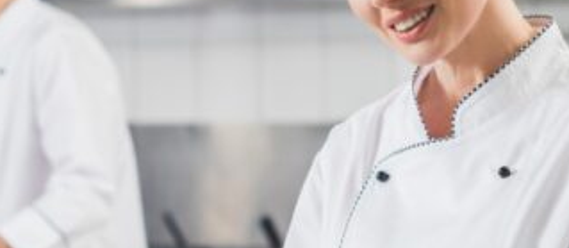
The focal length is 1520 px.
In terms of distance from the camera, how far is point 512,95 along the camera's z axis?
1897 mm

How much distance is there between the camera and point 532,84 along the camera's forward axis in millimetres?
1889

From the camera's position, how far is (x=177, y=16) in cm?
530

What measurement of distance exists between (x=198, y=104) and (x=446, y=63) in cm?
340

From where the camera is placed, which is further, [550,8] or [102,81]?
[550,8]

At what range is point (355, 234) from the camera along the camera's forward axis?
6.53ft

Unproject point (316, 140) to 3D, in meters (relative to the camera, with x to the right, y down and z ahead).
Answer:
(0.11, 0.05, 5.23)

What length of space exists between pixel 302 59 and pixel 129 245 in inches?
70.8

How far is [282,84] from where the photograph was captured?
207 inches

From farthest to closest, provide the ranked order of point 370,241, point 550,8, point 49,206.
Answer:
point 550,8 → point 49,206 → point 370,241

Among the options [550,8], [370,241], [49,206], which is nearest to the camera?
[370,241]

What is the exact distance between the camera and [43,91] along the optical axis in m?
3.41

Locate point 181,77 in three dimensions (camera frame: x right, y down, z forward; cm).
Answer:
(-36, -16, 533)

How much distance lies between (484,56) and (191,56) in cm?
346

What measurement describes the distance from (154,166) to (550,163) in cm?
365

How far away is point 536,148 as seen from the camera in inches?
72.8

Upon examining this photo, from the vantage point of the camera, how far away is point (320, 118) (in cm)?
524

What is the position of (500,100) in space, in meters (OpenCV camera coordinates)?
(0.26, -0.03, 1.90)

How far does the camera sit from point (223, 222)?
5.31 metres

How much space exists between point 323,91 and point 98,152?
1944mm

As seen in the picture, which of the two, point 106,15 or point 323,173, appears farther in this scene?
point 106,15

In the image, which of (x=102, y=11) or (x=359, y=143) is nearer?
(x=359, y=143)

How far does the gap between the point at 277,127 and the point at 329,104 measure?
0.66 ft
